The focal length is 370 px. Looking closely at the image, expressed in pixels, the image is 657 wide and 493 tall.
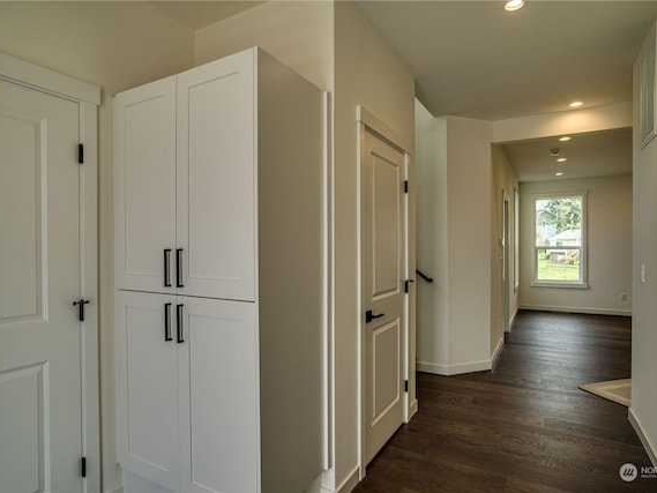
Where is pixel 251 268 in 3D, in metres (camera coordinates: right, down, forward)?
(-0.31, 0.09, 1.50)

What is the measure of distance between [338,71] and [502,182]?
3.87 metres

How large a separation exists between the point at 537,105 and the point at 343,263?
299cm

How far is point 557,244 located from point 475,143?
4.70 meters

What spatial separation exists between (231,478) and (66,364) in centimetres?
95

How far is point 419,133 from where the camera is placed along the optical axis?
409cm

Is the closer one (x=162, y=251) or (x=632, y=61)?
(x=162, y=251)

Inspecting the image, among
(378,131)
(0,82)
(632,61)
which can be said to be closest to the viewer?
(0,82)

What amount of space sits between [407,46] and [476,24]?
46cm

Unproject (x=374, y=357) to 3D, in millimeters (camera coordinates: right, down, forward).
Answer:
(293, 697, 2348)

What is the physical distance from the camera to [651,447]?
228 centimetres

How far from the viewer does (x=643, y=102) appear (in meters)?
2.43

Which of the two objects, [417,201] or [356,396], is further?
[417,201]

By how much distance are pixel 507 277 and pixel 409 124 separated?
12.4 ft

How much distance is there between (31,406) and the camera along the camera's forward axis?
1673 mm

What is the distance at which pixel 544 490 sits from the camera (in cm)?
204

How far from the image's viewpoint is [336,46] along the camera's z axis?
1924 millimetres

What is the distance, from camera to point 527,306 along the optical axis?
771cm

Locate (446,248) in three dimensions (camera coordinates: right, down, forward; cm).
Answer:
(124, 2, 392)

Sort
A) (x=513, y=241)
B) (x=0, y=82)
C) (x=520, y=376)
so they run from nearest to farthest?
(x=0, y=82), (x=520, y=376), (x=513, y=241)

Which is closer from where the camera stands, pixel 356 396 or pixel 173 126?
pixel 173 126

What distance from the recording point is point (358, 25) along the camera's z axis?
2.15 meters

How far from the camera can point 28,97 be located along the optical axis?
1.65 m
